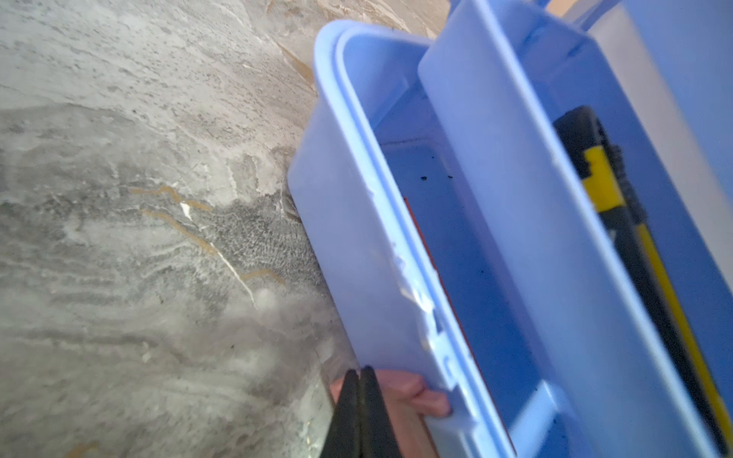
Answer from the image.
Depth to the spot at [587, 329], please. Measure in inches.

3.4

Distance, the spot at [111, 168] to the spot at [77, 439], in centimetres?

8.9

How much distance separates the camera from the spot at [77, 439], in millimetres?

79

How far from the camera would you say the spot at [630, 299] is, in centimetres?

7.6

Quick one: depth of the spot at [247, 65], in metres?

0.148

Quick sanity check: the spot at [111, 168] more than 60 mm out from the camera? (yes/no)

Yes

